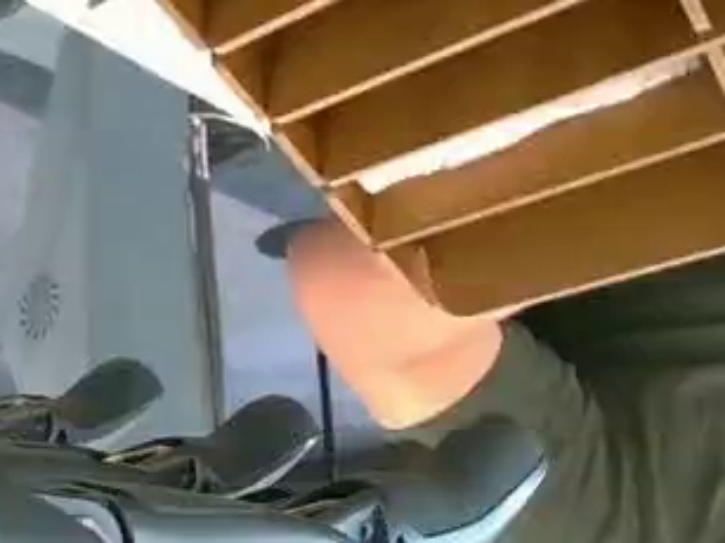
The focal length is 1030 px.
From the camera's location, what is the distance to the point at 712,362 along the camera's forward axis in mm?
719

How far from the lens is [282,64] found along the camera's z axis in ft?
0.861

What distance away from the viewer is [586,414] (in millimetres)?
686

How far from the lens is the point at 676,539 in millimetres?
701

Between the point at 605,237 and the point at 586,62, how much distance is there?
0.060 metres

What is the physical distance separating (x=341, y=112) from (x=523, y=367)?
0.375 meters

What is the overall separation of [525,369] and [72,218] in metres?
0.916

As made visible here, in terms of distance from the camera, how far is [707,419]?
0.712 meters

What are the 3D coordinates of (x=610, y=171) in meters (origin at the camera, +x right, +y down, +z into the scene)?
(0.062, -0.026, 0.266)

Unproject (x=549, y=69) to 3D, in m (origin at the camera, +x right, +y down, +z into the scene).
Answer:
(0.044, -0.049, 0.252)

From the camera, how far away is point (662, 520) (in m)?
0.697

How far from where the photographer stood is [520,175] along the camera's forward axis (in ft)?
0.906

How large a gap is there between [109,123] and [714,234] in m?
1.276

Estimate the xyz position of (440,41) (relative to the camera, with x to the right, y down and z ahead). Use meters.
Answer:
(0.018, -0.054, 0.240)

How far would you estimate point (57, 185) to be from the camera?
1.428 meters

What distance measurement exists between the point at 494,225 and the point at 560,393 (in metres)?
0.373

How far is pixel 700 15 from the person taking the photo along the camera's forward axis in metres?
0.231
